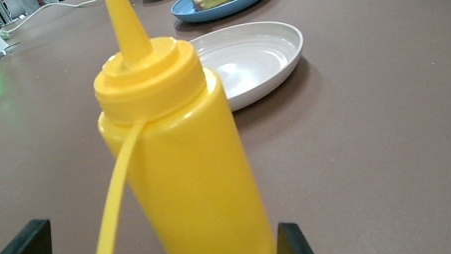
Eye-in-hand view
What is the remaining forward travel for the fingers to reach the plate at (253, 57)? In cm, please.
29.9cm
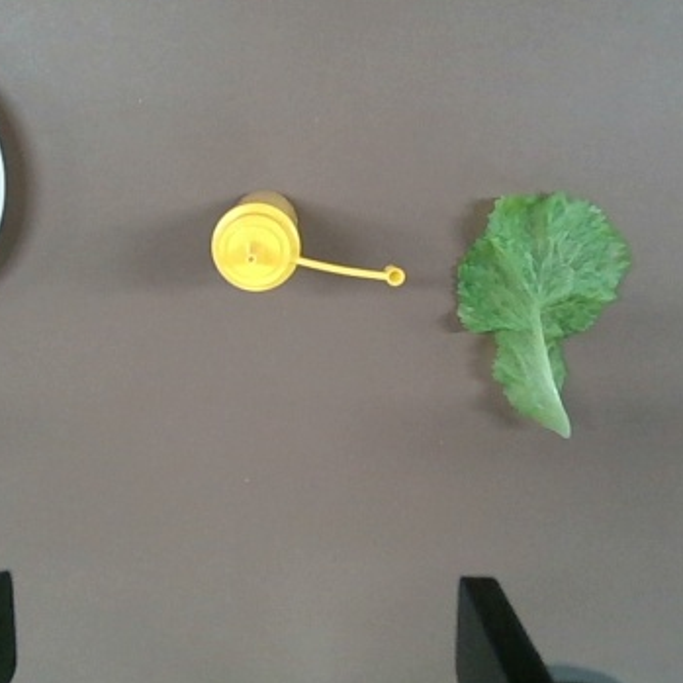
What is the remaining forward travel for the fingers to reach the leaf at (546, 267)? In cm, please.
37.1cm
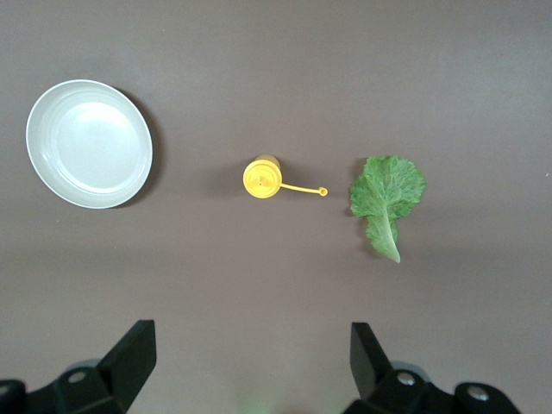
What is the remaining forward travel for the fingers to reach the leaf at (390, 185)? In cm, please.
37.4cm
